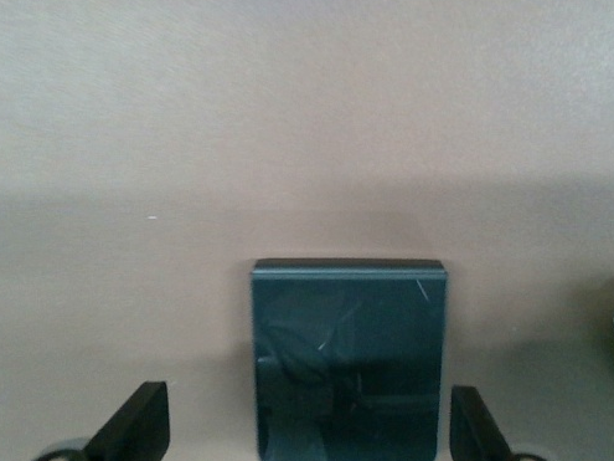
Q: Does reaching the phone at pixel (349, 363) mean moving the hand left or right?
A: Right
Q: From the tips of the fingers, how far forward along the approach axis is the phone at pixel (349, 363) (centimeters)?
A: 1.4 centimeters
